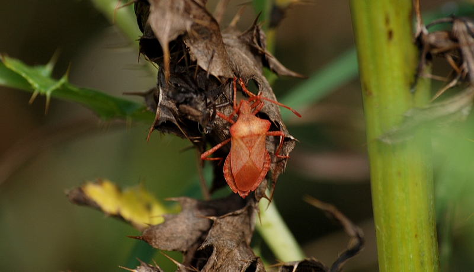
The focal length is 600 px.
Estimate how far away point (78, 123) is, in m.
0.110
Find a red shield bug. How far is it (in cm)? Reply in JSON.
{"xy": [247, 143], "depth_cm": 7.5}
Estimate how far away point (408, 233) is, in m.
0.065
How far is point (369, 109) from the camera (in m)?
0.065
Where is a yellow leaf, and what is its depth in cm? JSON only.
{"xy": [125, 202], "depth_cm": 10.0}
